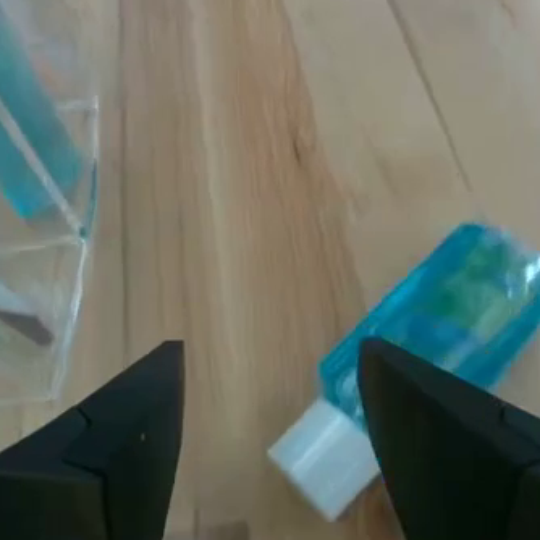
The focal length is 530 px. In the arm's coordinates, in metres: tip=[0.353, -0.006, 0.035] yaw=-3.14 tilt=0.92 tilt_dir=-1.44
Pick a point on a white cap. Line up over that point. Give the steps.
White cap: pixel (322, 461)
Where the gripper would land: (293, 415)
Gap right in the image ≈ 0.007 m
Gap up in the image ≈ -0.016 m
Image right, in the arm's axes = (cos(yaw), sin(yaw)) = (cos(-3.14), sin(-3.14)) = (-1.000, -0.002)
Image up, in the arm's axes = (-sin(yaw), cos(yaw)) = (0.002, -1.000)
Move = gap right × image right + gap up × image up = 0.007 × (-1.000, -0.002) + (-0.016) × (0.002, -1.000) = (-0.007, 0.016) m
Target = tip + move = (0.353, -0.006) + (-0.007, 0.016) = (0.346, 0.010) m
Distance to move = √((-0.007)² + 0.016²) = 0.017 m
Lined up already (within 0.02 m)? 0.017 < 0.02, so yes
